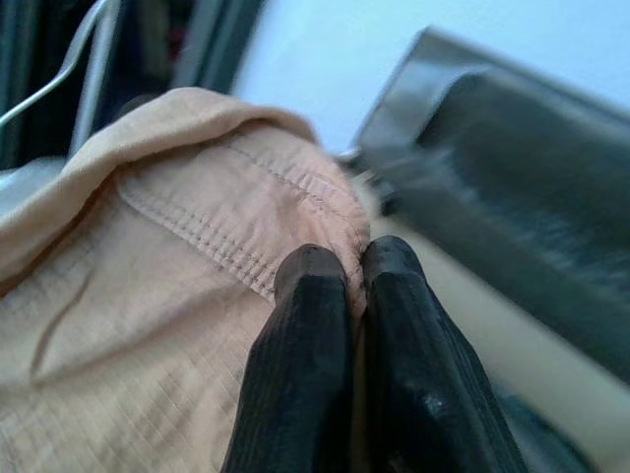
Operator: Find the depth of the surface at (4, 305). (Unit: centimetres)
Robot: 11.9
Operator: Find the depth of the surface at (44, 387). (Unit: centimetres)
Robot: 10.3
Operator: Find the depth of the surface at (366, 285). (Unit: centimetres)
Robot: 8.1
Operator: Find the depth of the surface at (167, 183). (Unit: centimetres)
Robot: 11.6
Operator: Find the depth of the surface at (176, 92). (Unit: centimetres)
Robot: 12.8
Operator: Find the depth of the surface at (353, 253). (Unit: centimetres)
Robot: 9.2
